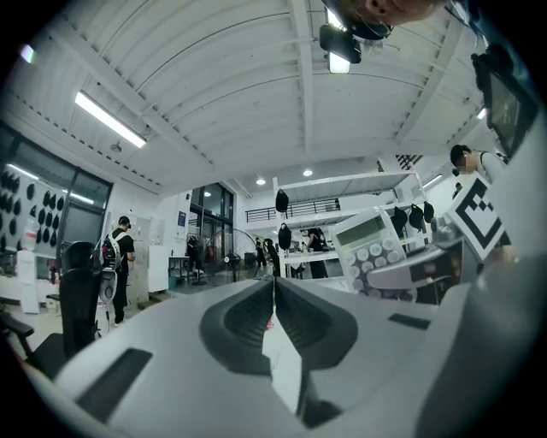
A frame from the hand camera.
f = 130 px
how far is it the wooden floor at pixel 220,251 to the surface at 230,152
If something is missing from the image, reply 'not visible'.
not visible
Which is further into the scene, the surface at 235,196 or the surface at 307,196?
The surface at 235,196
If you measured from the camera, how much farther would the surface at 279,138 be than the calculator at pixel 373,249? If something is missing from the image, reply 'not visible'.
1.83 meters
